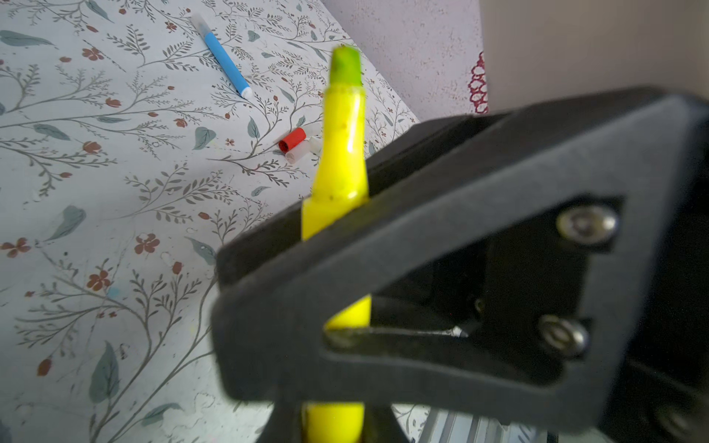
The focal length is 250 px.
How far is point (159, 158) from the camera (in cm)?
23.4
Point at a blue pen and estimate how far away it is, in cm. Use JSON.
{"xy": [215, 47], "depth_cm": 32.4}
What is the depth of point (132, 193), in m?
0.209
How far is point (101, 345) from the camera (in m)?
0.161
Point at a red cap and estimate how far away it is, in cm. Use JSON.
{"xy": [289, 142], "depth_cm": 30.7}
